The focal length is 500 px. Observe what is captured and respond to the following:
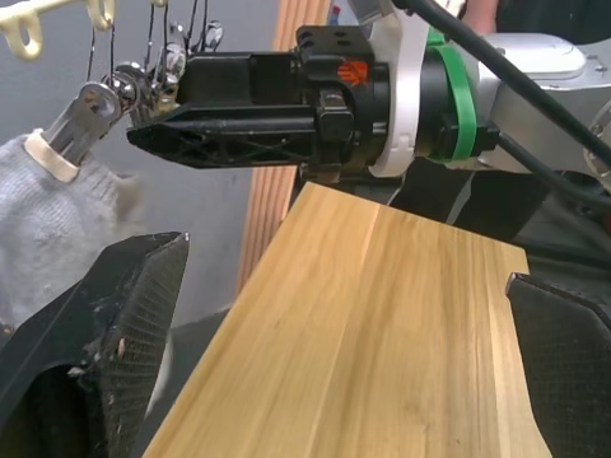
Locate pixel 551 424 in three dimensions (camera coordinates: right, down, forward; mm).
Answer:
(42, 33, 84)

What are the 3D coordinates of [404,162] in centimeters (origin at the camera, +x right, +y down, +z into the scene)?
(4.0, -2.7, 20.3)

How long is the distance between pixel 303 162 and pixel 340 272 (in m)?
0.31

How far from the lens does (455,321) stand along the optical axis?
1.476ft

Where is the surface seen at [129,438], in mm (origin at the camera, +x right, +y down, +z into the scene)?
(-25, 30, 72)

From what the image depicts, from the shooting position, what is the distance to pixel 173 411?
0.36 meters

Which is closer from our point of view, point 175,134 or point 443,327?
point 175,134

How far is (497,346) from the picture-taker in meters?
0.42

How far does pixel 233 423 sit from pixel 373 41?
0.898 feet

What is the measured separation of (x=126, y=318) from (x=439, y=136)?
6.38 inches

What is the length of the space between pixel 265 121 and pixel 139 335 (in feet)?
0.41

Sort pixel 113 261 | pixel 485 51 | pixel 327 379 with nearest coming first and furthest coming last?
pixel 113 261 < pixel 485 51 < pixel 327 379

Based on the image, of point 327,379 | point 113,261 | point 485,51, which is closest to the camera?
point 113,261

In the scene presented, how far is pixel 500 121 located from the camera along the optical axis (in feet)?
0.70

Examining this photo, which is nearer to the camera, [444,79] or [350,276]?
[444,79]

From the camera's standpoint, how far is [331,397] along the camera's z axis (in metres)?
0.38

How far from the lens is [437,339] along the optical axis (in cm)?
43.2

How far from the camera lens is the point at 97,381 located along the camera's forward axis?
0.199 ft

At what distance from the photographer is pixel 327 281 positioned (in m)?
0.49

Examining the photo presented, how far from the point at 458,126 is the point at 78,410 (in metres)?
0.17

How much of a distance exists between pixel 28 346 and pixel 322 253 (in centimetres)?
46.6

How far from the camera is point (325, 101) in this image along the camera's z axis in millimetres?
189
